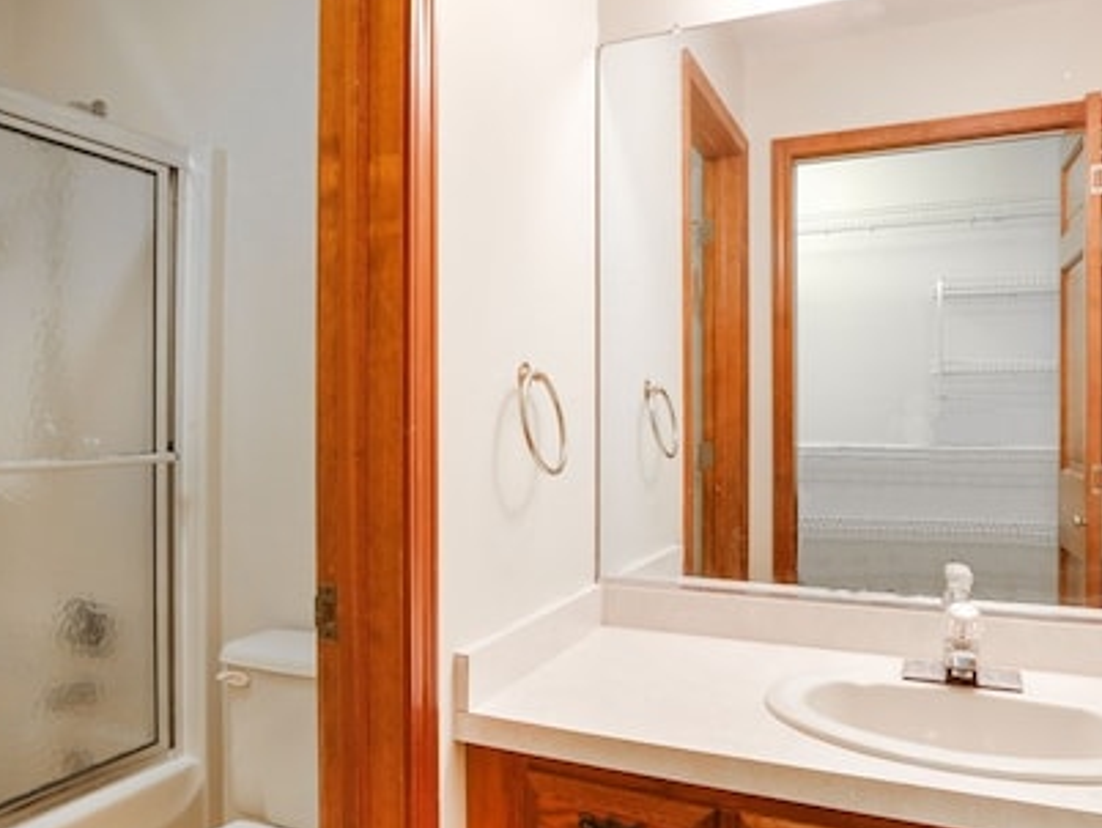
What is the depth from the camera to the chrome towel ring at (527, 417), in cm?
139.9
